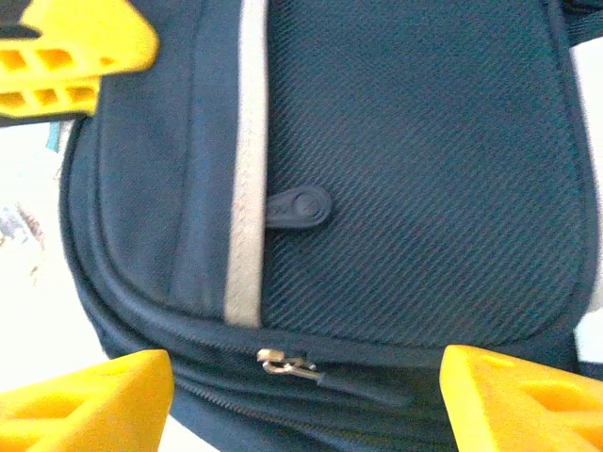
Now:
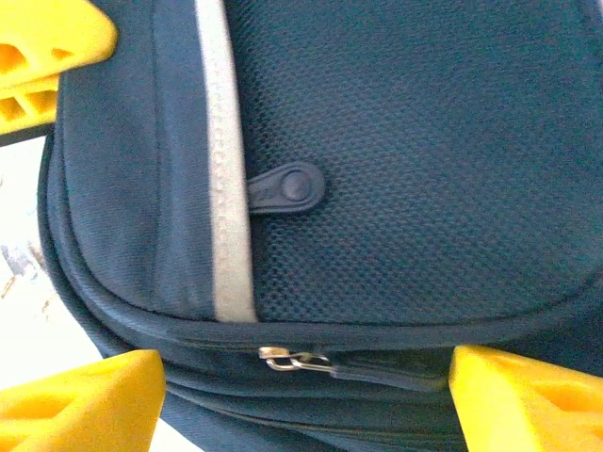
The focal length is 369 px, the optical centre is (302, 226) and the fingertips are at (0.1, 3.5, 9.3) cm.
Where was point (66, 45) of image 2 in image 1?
[113, 55]
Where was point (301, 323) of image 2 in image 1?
[299, 332]
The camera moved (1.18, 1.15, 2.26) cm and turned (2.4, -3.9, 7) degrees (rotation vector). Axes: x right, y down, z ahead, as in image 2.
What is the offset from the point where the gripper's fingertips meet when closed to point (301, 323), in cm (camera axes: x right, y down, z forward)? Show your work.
Match in image 1: (299, 332)
Lens distortion: small
Without the rotation = (299, 332) rotated by (-2.4, 3.9, -7) degrees = (338, 347)
Parallax in x = 338 - 301 = 37 px
Pixels from centre = 338 - 302 = 36 px
Depth = (focal length · move right - pixels from centre · move ahead) / parallax = (369 · 1.18 - 36 · 2.26) / 37 = (435.42 - 81.36) / 37 = 354.06 / 37 = 9.6 cm
Right of the camera = (x - centre x) · depth / focal length = (301 - 302) · 9.6 / 369 = 0.0 cm
Down from the camera = (y - centre y) · depth / focal length = (323 - 226) · 9.6 / 369 = 2.5 cm
Offset = (right, down, depth) - fingertips = (0.0, 2.5, 9.6) - (0.1, 3.5, 9.3) = (-0.1, -1.0, 0.3) cm
Between the fingers? maybe
